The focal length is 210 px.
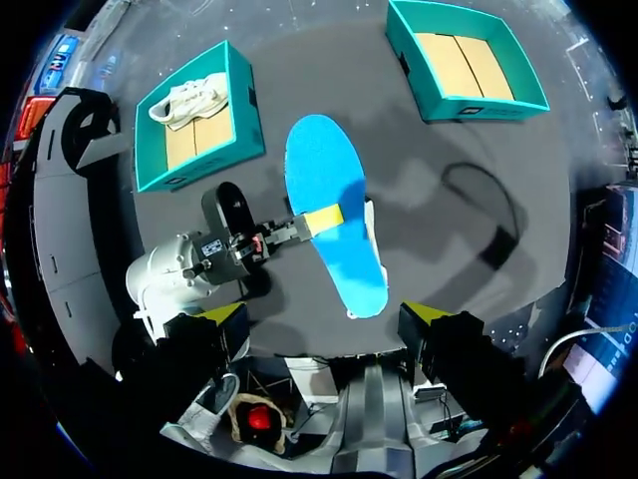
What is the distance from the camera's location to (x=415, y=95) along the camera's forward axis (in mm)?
401

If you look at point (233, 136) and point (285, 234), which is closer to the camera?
point (285, 234)

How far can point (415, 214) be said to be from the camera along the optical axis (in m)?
0.466

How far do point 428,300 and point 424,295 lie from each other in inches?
0.86

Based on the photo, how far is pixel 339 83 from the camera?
16.97 inches

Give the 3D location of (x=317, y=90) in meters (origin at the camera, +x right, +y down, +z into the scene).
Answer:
(-0.015, -0.345, 0.443)

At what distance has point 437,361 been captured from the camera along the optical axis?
6.7cm

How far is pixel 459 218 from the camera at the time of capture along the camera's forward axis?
0.449m

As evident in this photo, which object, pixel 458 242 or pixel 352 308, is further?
pixel 458 242

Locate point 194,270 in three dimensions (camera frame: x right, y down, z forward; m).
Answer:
(-0.136, 0.043, 0.190)

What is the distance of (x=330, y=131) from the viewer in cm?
22.2

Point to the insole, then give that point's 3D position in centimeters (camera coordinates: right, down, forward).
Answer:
(327,165), at (0.4, -7.1, 22.6)

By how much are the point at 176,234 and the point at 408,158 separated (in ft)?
2.369

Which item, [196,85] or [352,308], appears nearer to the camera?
[352,308]

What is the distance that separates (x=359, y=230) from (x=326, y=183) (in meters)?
0.064

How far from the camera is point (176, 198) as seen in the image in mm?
559

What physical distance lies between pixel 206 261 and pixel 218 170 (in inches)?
15.52

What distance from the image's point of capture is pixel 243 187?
51.7 cm
